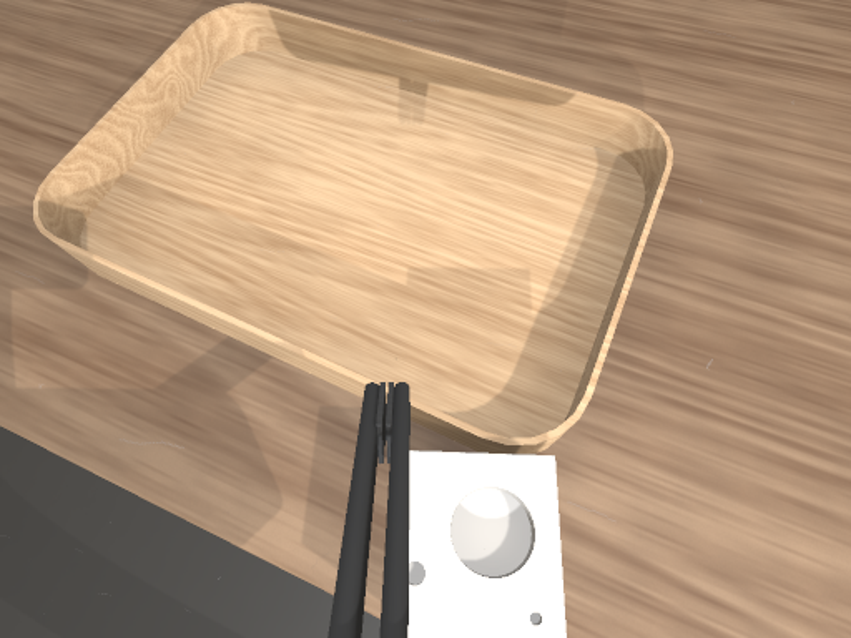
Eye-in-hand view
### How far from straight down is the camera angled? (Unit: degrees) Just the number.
24

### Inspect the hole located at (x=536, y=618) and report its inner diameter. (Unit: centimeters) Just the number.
0.4

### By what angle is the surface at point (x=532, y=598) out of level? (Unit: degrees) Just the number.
0

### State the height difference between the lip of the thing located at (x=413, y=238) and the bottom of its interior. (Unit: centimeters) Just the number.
3.7

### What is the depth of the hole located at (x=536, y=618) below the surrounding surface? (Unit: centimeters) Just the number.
0.5

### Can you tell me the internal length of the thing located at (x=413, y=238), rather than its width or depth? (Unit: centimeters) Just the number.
34.0

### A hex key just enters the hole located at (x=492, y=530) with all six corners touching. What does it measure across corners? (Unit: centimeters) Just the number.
3.3

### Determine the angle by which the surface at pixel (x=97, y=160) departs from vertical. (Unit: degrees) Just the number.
0

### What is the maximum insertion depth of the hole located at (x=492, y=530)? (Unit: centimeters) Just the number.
1.1

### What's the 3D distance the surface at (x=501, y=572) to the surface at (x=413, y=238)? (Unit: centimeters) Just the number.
19.8

